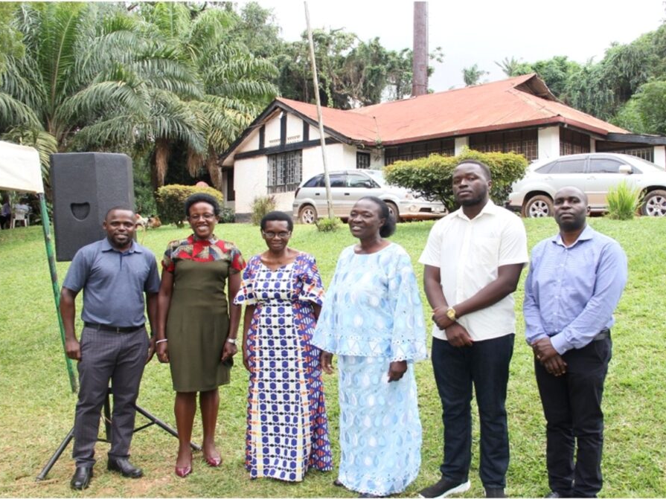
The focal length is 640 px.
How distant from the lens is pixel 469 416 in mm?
3662

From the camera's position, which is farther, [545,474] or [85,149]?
[85,149]

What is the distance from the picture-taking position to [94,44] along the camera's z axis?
728 inches

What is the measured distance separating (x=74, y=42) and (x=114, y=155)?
15.6m

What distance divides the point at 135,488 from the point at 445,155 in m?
15.6

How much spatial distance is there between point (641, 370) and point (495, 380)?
92.2 inches

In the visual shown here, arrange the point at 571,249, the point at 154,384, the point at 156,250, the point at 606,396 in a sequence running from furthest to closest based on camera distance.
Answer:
the point at 156,250 > the point at 154,384 > the point at 606,396 > the point at 571,249

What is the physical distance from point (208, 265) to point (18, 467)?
2.02 m

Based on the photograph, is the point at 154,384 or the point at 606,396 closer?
the point at 606,396

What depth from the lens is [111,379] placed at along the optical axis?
4206 mm

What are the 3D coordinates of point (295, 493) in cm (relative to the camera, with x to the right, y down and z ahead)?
(-22, 147, 385)

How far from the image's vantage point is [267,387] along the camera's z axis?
4.06m

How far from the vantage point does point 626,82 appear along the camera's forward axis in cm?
2892

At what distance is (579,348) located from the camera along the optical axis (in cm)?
330

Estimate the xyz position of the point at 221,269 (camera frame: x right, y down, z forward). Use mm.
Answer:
(-721, 130, 4148)

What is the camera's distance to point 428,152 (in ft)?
61.8

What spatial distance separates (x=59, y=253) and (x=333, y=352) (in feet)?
7.78

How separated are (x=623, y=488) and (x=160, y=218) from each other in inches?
666

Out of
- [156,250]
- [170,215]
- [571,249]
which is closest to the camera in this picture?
[571,249]

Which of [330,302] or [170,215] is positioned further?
[170,215]

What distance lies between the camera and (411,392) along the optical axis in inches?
149

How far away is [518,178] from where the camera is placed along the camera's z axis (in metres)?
10.7

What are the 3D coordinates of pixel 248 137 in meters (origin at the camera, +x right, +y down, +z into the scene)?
(-2.98, -3.93, 22.53)
